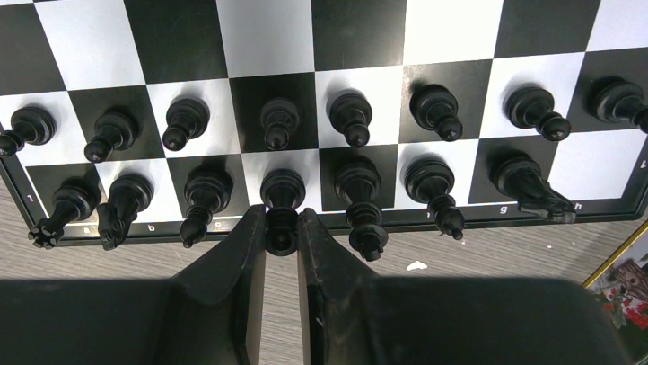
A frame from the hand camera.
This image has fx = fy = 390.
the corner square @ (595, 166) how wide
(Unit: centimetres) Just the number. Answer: 3.3
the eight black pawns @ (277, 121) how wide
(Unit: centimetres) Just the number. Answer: 1.4
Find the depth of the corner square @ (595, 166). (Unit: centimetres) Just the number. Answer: 15.7
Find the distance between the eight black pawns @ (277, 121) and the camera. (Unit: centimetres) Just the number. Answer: 14.1
